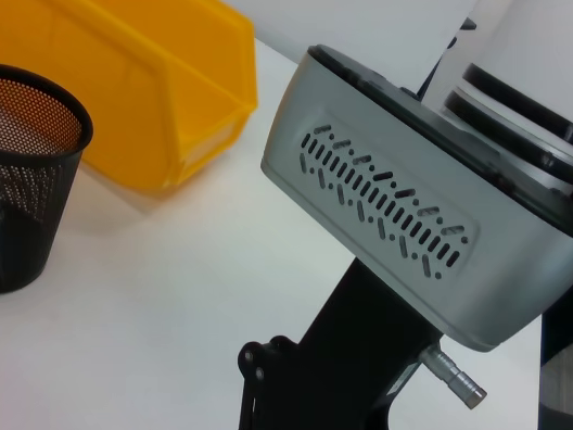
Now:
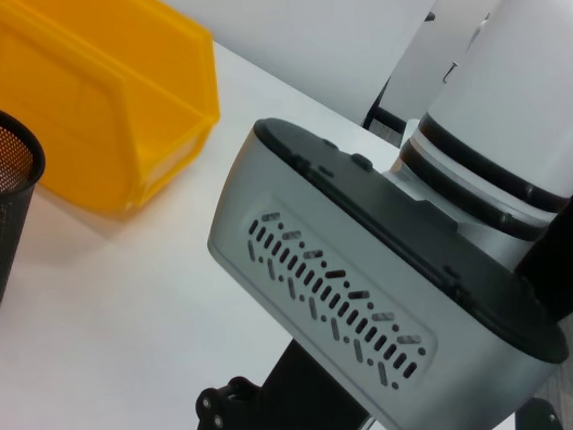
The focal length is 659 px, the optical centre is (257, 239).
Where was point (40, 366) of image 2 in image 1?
[79, 327]
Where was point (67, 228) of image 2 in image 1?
[108, 203]
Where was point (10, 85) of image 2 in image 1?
[60, 63]
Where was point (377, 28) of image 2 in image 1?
[416, 28]
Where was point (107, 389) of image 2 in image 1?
[141, 352]
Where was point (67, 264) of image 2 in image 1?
[107, 236]
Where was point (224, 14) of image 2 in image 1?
[265, 11]
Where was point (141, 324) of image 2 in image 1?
[175, 295]
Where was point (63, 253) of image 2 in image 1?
[103, 225]
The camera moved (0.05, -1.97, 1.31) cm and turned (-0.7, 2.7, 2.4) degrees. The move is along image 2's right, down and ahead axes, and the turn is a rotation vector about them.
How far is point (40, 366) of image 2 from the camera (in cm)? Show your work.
In image 1: (79, 327)
Lens distortion: small
Corrected for the turn = (79, 327) rotated by (0.7, -2.7, -2.4) degrees = (49, 328)
Parallax in y = 328 - 366 = -38 px
Pixels from centre = 328 - 239 = 89 px
Depth = (focal length × move down - pixels from centre × move ahead) / parallax = (659 × (-1.97) - 89 × 1.31) / (-38) = (-1298.23 - 116.59) / (-38) = -1414.82 / (-38) = 37.2 cm
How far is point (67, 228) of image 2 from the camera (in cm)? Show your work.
In image 1: (108, 203)
Lens distortion: small
Corrected for the turn = (108, 203) rotated by (0.7, -2.7, -2.4) degrees = (73, 201)
Parallax in y = 201 - 228 = -27 px
Pixels from centre = 201 - 239 = -38 px
Depth = (focal length × move down - pixels from centre × move ahead) / parallax = (659 × (-1.97) - (-38) × 1.31) / (-27) = (-1298.23 - (-49.78)) / (-27) = -1248.45 / (-27) = 46.2 cm
